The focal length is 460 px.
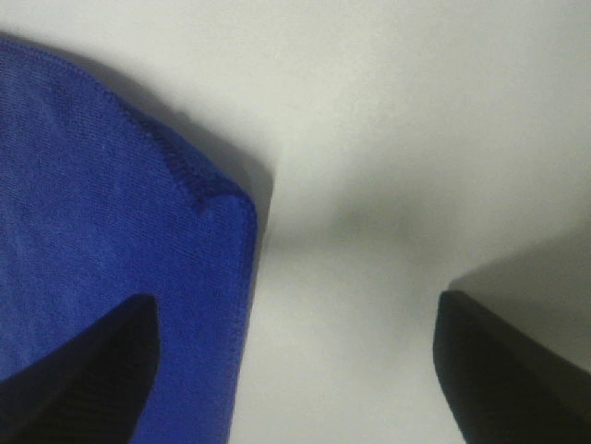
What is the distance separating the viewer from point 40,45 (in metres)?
0.17

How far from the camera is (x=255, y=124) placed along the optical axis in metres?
0.14

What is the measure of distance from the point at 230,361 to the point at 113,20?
0.12m

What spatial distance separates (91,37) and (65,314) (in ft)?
0.40

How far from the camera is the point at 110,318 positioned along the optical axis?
0.10 meters

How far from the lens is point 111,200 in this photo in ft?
0.57

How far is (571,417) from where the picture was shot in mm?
67

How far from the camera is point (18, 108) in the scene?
0.18 m

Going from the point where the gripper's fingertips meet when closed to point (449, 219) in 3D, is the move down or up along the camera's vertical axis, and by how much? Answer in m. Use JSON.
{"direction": "up", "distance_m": 0.028}

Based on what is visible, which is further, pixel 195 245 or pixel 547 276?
pixel 195 245

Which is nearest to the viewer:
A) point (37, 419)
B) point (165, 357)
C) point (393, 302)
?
point (37, 419)

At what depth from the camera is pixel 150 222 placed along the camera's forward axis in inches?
6.66

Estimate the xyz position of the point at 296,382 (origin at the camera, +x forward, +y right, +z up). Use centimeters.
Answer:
(16.3, 0.0, -6.2)

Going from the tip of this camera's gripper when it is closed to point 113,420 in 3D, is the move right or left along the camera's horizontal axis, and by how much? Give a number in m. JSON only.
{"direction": "left", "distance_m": 0.037}

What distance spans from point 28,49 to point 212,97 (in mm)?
78

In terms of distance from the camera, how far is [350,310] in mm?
146

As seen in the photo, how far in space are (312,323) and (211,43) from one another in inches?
3.70

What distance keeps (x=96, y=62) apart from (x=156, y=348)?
10.2 cm

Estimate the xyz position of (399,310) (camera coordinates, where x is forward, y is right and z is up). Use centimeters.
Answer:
(13.8, 3.1, -3.1)

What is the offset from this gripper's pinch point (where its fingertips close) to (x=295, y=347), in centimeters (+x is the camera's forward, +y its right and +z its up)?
(3.9, 0.0, -1.7)

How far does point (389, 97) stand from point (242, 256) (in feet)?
0.23

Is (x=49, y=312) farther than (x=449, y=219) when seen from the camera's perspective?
Yes

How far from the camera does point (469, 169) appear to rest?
0.390 ft

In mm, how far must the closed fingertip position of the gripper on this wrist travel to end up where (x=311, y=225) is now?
34

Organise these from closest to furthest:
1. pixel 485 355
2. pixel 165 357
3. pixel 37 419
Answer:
pixel 37 419 → pixel 485 355 → pixel 165 357

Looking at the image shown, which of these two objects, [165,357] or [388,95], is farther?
[165,357]

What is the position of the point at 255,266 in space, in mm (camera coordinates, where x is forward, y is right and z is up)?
(157, -14, -21)
